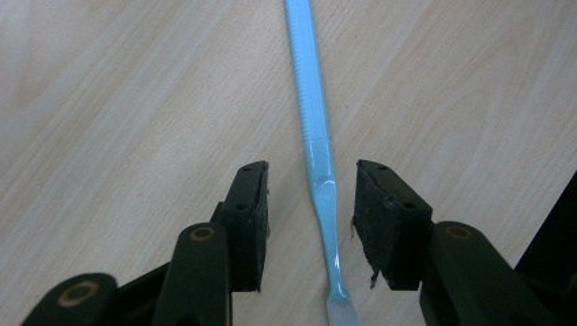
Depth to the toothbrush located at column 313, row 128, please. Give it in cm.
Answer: 14.2
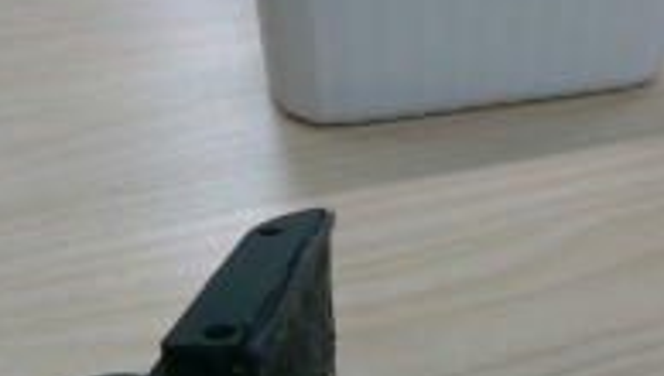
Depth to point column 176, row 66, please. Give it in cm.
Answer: 28.7
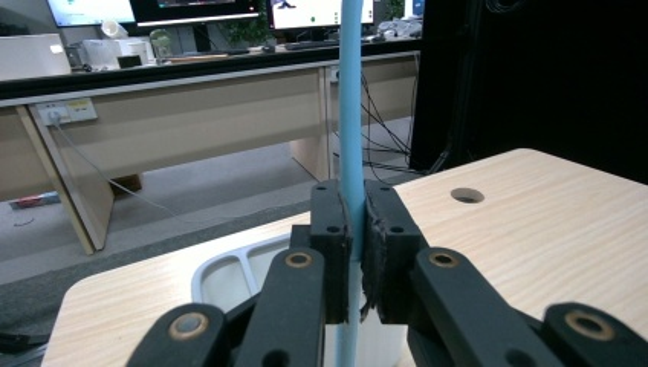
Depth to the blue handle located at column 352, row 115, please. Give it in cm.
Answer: 9.6
